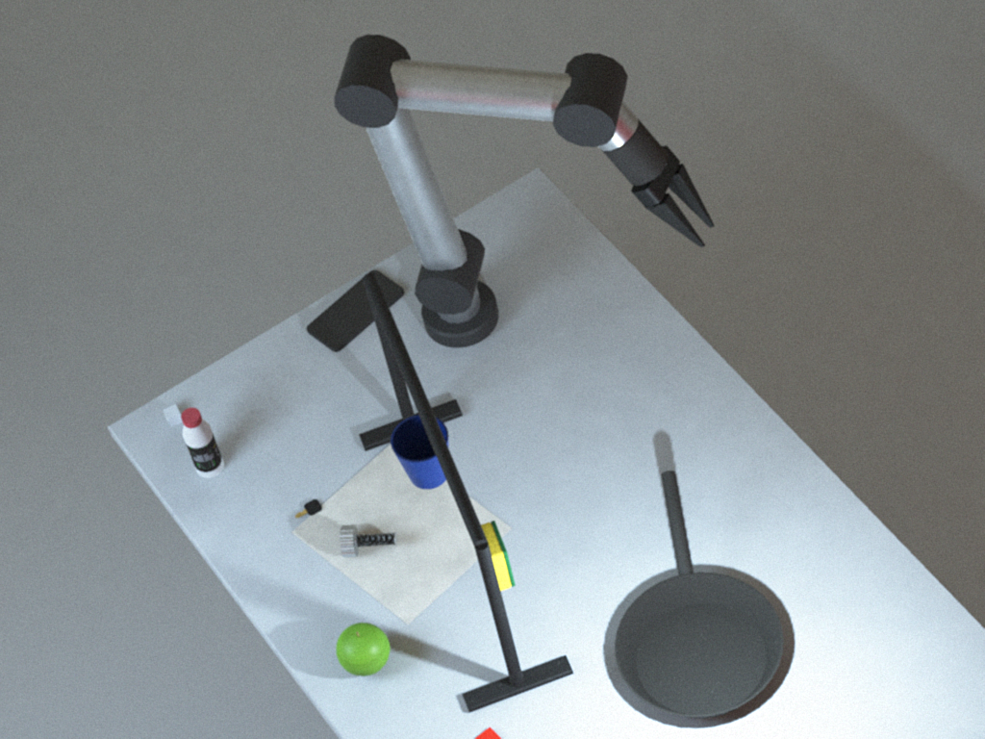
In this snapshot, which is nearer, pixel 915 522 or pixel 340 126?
pixel 915 522

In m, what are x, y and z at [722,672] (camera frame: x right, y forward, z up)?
(0.328, 4.096, -0.430)

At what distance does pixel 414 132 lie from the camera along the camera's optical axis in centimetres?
420.2

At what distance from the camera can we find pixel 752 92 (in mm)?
5711

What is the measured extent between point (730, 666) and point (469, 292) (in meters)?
0.730

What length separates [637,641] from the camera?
13.584 ft

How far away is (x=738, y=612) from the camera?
13.623 ft

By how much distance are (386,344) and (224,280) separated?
140.6 centimetres

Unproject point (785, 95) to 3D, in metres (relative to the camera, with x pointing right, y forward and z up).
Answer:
(0.579, 5.694, 0.541)

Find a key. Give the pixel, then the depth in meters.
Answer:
(311, 508), 4.371 meters

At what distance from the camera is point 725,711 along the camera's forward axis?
4.009 metres

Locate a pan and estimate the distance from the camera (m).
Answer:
(697, 635), 4.138 m

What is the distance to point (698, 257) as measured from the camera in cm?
547.8

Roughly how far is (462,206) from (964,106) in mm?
998

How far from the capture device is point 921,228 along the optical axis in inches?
214.29

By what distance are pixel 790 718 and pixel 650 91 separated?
2008 mm

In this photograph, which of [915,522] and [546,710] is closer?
[546,710]

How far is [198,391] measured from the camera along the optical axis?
454.6 cm

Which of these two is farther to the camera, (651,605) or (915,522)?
(915,522)
